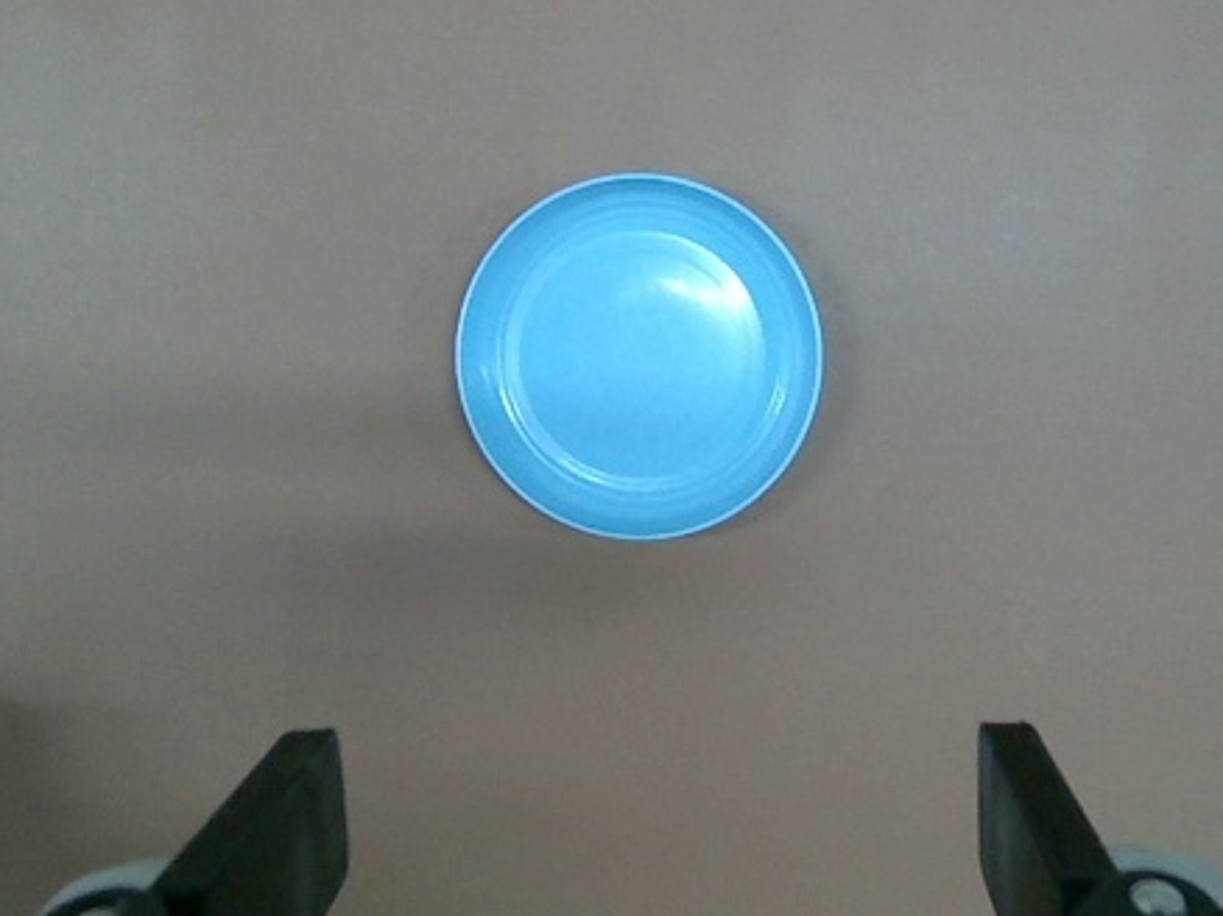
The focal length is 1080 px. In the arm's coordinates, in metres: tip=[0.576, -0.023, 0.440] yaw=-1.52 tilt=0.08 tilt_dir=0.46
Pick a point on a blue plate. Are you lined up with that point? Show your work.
Blue plate: at (638, 336)
Spot straight below the gripper: (733, 421)
Offset right in the picture ≈ -0.052 m
Offset up in the picture ≈ 0.048 m
Picture right, in the arm's axes = (cos(yaw), sin(yaw)) = (cos(-1.52), sin(-1.52)) = (0.051, -0.999)
Picture up, in the arm's axes = (-sin(yaw), cos(yaw)) = (0.999, 0.051)
Move = offset right * picture right + offset up * picture up = -0.052 * (0.051, -0.999) + 0.048 * (0.999, 0.051) = (0.045, 0.054) m
Goal = tip + move = (0.576, -0.023) + (0.045, 0.054) = (0.621, 0.031) m
Length of the move = sqrt(0.045^2 + 0.054^2) = 0.070 m
Lined up (within 0.02 m)? 0.070 >= 0.02, so no
